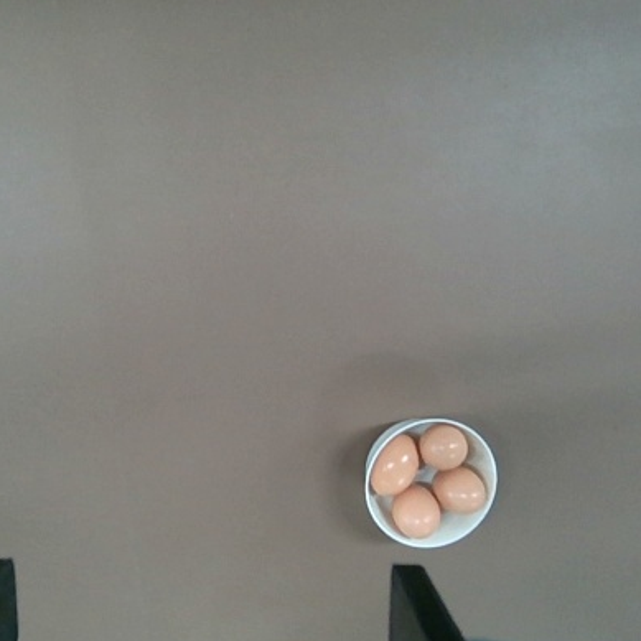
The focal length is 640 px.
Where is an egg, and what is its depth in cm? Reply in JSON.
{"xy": [396, 467], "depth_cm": 55.6}
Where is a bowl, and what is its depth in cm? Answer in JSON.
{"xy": [457, 524], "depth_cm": 57.3}
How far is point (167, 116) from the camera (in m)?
0.540
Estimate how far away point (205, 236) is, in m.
0.558
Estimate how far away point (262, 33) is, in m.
0.536
